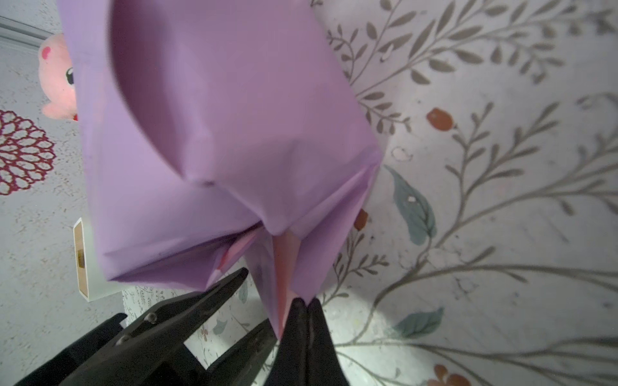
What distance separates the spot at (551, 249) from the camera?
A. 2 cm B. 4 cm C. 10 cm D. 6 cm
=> D
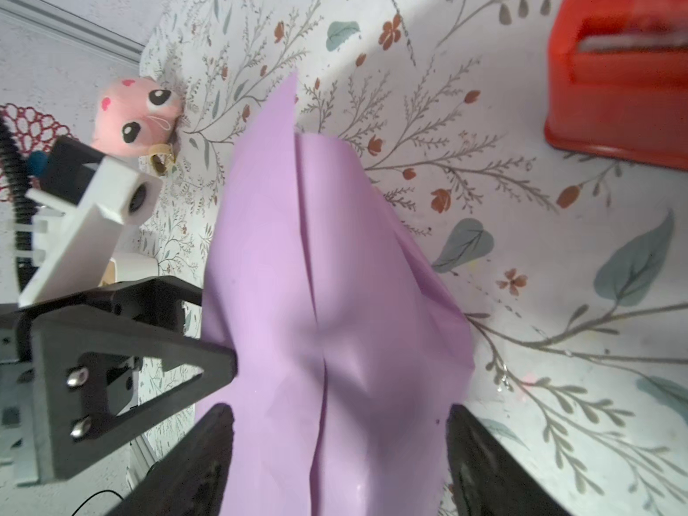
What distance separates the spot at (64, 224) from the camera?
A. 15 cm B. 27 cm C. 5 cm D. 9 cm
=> A
